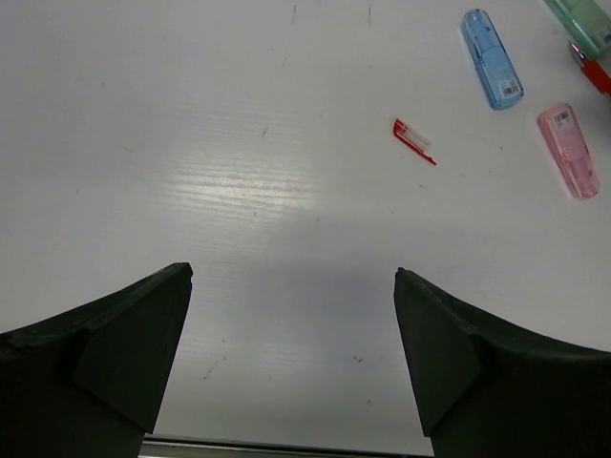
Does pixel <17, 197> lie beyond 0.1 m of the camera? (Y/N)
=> Y
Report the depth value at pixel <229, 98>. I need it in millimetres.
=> It's about 314 mm away.
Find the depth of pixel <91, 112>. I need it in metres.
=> Roughly 0.311 m from the viewpoint.
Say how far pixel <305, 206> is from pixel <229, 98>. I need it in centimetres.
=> Roughly 11.1 cm.
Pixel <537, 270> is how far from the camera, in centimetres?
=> That's 32.9 cm.
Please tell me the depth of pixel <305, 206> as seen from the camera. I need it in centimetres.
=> Pixel <305, 206> sits about 32.0 cm away.
